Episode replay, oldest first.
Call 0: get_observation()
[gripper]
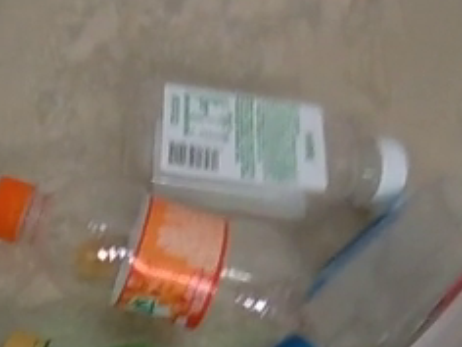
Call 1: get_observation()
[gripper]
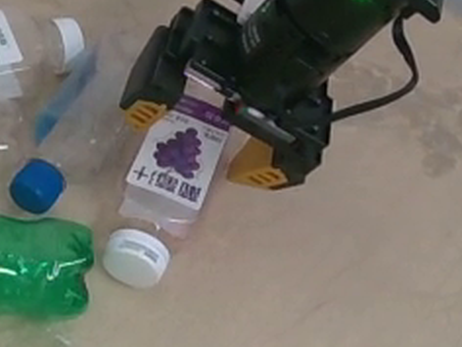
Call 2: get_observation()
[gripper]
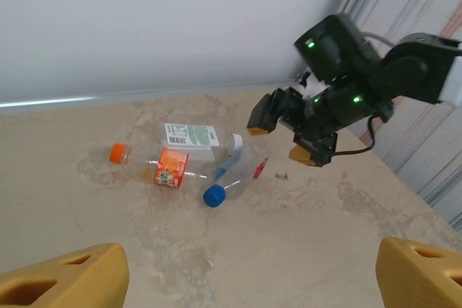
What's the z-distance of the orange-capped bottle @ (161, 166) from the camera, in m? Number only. 0.494
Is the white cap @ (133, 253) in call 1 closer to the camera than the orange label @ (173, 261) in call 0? no
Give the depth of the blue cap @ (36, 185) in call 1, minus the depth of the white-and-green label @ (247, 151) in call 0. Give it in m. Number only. 0.068
